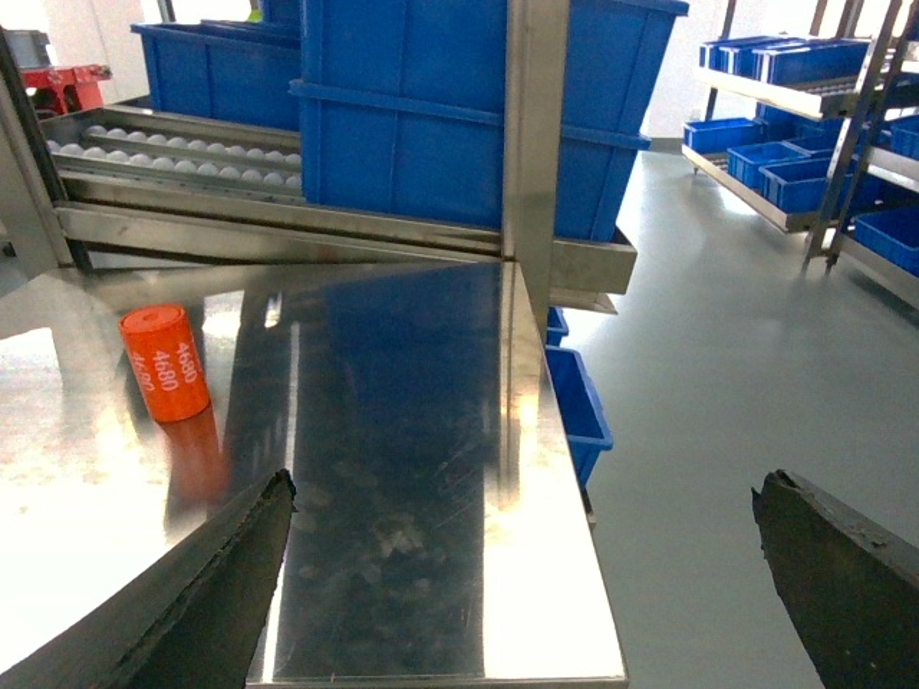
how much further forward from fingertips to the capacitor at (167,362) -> 29.4 centimeters or so.
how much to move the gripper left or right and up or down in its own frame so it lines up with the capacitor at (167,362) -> The gripper should go 24.6 centimeters to the left and 15.3 centimeters down.
